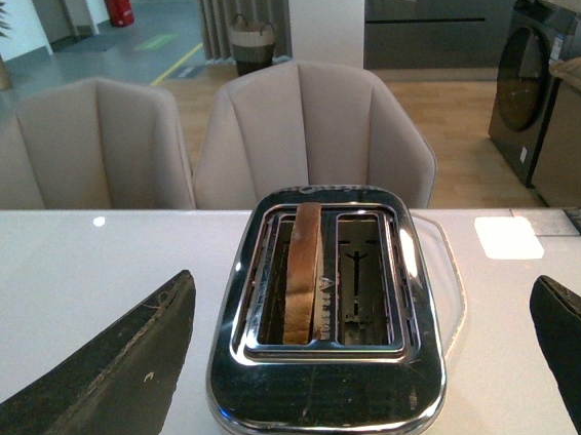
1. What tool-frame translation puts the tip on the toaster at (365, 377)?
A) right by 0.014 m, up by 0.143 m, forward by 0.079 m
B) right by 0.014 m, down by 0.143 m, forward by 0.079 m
B) right by 0.014 m, down by 0.143 m, forward by 0.079 m
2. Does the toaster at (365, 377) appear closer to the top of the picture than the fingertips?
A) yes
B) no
B) no
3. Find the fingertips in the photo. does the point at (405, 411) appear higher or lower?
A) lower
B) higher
A) lower
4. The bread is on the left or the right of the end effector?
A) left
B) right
A) left
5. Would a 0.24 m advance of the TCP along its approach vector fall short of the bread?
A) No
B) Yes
A) No
